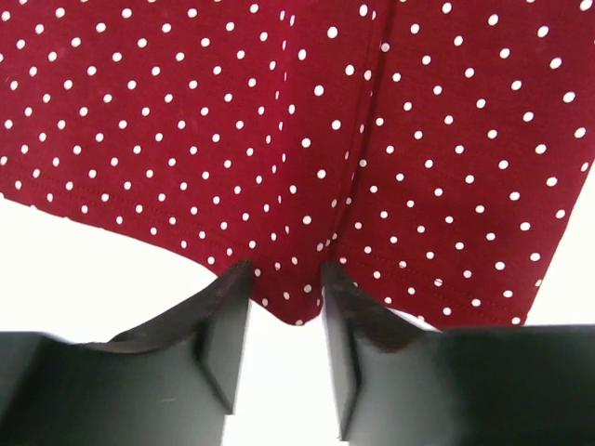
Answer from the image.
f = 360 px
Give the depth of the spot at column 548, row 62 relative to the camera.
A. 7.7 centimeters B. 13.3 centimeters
B
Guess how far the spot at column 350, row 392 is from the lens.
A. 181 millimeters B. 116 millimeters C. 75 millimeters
C
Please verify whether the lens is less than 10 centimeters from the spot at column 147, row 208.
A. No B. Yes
A
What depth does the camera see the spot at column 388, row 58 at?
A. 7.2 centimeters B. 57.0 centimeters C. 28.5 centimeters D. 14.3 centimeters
D
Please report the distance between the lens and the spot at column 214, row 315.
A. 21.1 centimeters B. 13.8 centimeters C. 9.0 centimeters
C
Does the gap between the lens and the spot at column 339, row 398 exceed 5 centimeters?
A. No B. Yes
B
